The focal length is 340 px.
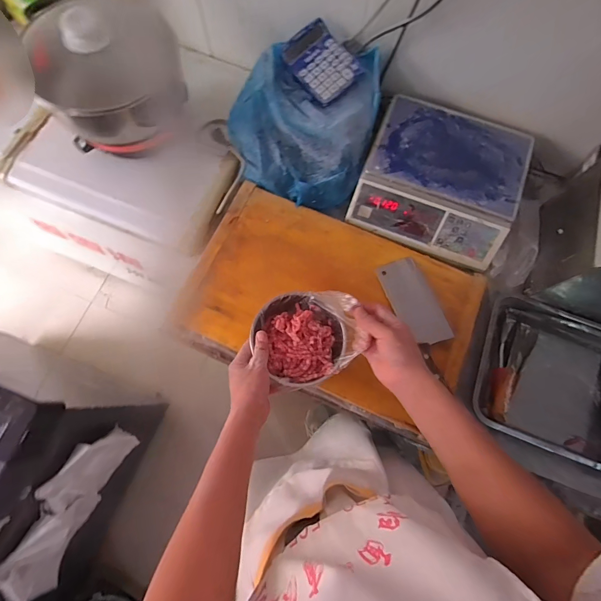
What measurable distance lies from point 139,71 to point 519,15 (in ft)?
2.541

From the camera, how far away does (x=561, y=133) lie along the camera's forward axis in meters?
0.752

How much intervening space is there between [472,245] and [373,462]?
1.661ft

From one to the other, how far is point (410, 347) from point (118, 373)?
1.410 meters

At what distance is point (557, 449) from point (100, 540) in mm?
1471

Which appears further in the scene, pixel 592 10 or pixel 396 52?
pixel 396 52

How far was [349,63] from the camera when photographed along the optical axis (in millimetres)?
711

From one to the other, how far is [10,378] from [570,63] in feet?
6.988

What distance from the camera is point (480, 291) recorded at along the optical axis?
734 millimetres

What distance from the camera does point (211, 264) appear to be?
71.1cm

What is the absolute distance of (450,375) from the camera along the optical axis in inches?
26.66

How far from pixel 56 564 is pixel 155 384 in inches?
26.38

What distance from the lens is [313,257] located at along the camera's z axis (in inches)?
29.59

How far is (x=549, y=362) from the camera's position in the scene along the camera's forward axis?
753 mm

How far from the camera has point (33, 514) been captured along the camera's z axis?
76.2cm

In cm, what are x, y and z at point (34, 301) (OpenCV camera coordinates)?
(-125.8, 0.6, 160.5)

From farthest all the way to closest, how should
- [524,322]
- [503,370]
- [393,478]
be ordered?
[524,322]
[503,370]
[393,478]

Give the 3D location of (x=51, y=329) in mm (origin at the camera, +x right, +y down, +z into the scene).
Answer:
(-1142, 133, 1554)

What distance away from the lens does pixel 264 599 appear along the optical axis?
1.215 ft

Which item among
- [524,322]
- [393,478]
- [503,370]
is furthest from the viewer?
[524,322]

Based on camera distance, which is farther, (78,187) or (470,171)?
(78,187)

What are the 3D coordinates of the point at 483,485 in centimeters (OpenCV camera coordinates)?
(22.2, 22.4, 41.1)

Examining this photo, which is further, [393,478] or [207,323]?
[207,323]
